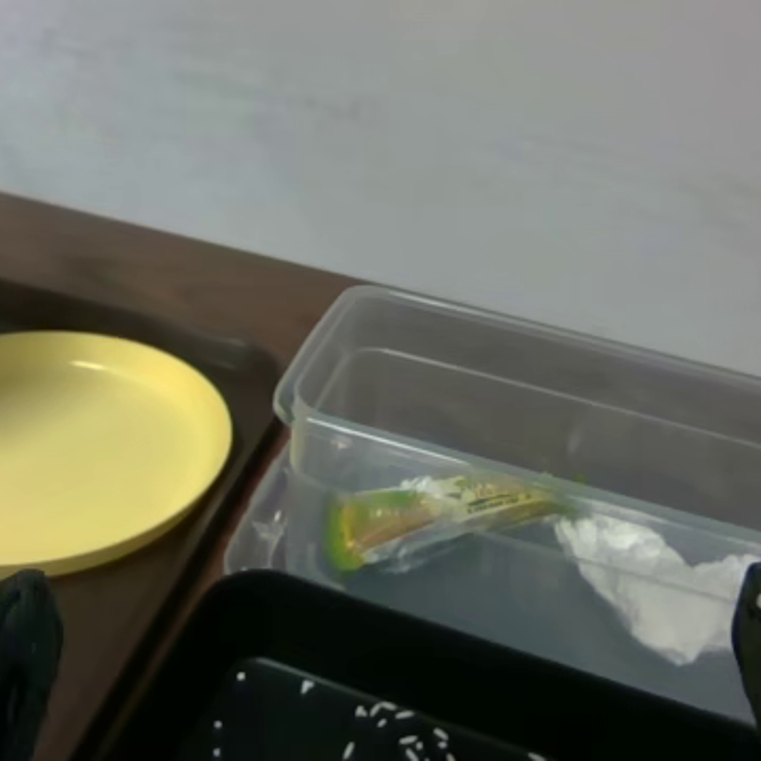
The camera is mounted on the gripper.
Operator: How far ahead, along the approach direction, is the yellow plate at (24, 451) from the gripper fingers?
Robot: 0.226 m.
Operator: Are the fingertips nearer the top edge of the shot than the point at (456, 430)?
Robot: No.
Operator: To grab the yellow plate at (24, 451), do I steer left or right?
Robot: Left.
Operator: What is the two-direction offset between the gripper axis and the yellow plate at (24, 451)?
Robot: Left 0.183 m; down 0.106 m.
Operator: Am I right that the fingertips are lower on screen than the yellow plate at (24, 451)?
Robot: Yes.
